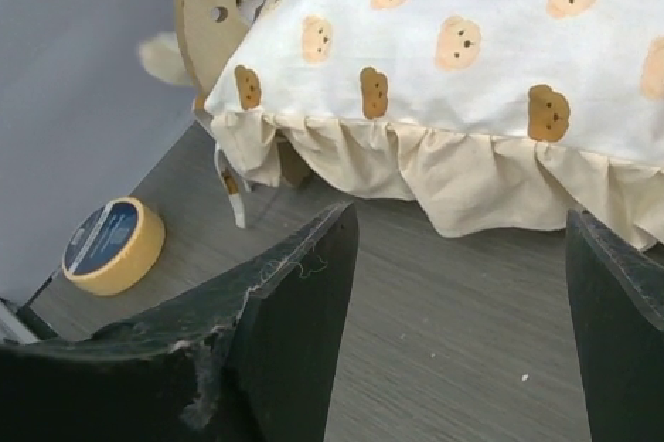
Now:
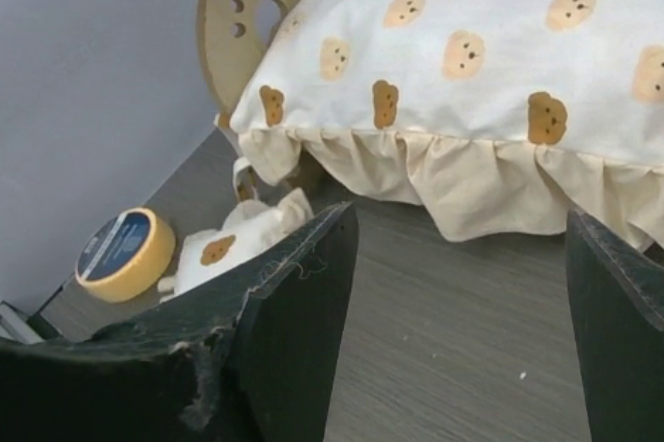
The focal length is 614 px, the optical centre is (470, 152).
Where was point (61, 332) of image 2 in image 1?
[52, 326]
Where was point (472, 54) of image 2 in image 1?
[467, 42]
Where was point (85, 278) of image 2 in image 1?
[73, 272]
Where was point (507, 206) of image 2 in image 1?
[505, 201]
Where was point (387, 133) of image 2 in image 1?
[377, 124]
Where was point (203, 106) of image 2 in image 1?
[190, 87]
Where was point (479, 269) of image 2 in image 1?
[477, 264]
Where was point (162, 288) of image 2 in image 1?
[152, 281]
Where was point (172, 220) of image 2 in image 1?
[160, 210]
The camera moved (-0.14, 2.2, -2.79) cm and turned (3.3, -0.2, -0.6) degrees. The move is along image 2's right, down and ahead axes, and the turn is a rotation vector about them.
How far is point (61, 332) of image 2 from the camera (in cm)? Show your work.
Same point in image 1: (52, 326)
Lens distortion: small
With the camera's turn undone = (52, 326) rotated by (-3.3, 0.2, 0.6) degrees = (46, 360)
Shift in y = 360 − 332 = 28 px
Pixels from centre = 360 − 152 = 208 px
Depth = (focal length × move down − pixels from centre × move ahead) ÷ shift = (614 × 2.2 − 208 × (-2.79)) ÷ 28 = (1350.8 − (-580.32)) ÷ 28 = 1931.12 ÷ 28 = 69.0 cm
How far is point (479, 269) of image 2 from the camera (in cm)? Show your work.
Same point in image 1: (477, 264)
Lens distortion: small
With the camera's turn undone = (477, 264) rotated by (-3.3, 0.2, 0.6) degrees = (478, 301)
Shift in y = 301 − 269 = 32 px
Pixels from centre = 301 − 152 = 149 px
Depth = (focal length × move down − pixels from centre × move ahead) ÷ shift = (614 × 2.2 − 149 × (-2.79)) ÷ 32 = (1350.8 − (-415.71)) ÷ 32 = 1766.51 ÷ 32 = 55.2 cm
